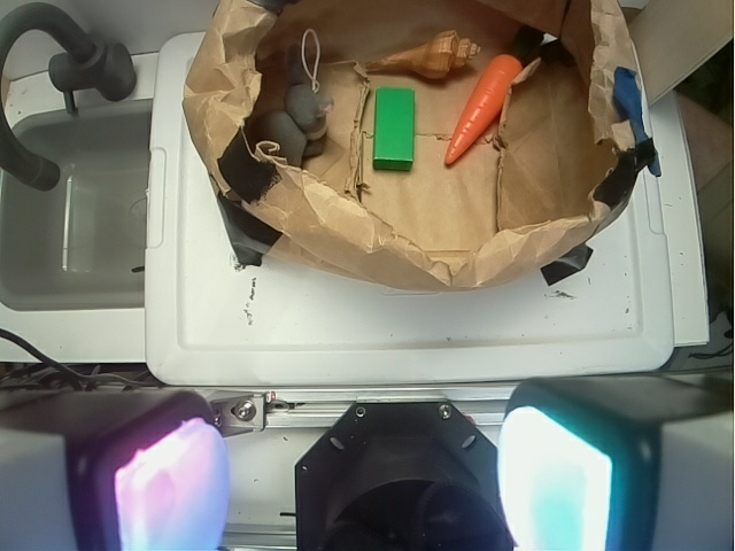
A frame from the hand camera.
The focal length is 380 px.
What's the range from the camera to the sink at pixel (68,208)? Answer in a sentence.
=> The estimated depth of the sink at pixel (68,208) from the camera is 14.7 in.
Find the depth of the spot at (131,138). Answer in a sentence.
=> In camera coordinates, the spot at (131,138) has a depth of 13.8 in.
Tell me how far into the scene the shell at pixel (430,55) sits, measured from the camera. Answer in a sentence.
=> From the look of it, the shell at pixel (430,55) is 10.9 in from the camera.
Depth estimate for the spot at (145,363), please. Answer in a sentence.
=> The camera is separated from the spot at (145,363) by 12.4 in.
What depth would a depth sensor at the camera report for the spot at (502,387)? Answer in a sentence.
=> From the lens, the spot at (502,387) is about 10.9 in away.
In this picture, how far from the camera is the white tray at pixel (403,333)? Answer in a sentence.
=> The z-distance from the camera to the white tray at pixel (403,333) is 11.3 in.
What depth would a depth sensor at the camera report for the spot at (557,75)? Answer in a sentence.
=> The spot at (557,75) lies at roughly 11.2 in from the camera.
